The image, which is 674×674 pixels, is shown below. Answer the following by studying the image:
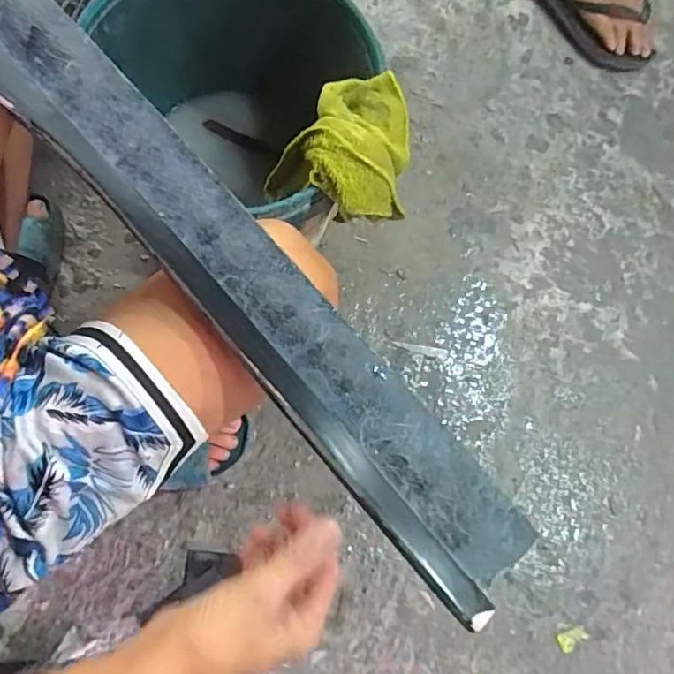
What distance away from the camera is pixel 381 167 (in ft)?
1.638

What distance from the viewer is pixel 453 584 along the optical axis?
0.343m

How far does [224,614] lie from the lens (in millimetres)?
307

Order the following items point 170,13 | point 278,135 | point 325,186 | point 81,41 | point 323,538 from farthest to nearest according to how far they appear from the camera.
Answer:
1. point 278,135
2. point 170,13
3. point 325,186
4. point 81,41
5. point 323,538

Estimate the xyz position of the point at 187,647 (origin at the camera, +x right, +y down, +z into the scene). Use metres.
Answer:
(-0.081, 0.165, 0.296)

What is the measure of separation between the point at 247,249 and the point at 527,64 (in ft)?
2.673

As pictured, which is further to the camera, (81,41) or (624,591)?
(624,591)

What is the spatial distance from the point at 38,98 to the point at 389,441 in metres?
0.334

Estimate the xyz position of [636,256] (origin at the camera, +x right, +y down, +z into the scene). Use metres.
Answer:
(0.457, -0.128, 0.897)

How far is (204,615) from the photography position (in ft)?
1.001

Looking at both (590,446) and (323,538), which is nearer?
(323,538)

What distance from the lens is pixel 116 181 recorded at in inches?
14.23

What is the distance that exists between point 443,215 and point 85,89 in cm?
60.3

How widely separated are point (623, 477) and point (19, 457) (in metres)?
0.767

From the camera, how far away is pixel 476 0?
0.972 meters

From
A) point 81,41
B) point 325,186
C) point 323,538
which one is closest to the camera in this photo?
point 323,538

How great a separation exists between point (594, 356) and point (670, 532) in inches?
9.79

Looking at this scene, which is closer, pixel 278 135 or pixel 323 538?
pixel 323 538

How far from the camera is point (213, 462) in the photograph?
28.10 inches

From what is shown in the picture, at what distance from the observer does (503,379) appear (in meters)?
0.821

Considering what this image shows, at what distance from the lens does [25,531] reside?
37.5 cm

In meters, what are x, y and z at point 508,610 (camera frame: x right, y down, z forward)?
(0.215, 0.350, 0.755)

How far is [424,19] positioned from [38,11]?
2.451ft
